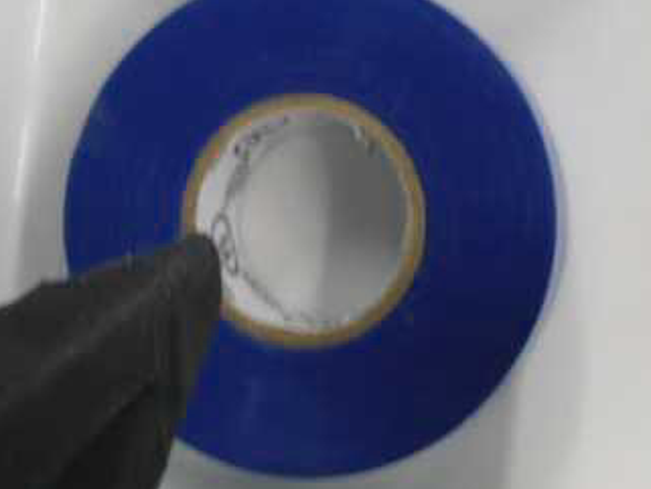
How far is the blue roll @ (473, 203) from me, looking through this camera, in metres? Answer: 0.186 metres
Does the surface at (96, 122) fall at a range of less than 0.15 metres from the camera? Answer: No
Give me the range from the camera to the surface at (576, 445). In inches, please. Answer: 7.7 inches
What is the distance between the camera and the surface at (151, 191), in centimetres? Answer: 19.9 centimetres
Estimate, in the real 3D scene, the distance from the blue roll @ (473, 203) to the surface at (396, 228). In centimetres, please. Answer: 2.0 centimetres
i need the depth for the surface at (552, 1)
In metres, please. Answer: 0.198 metres
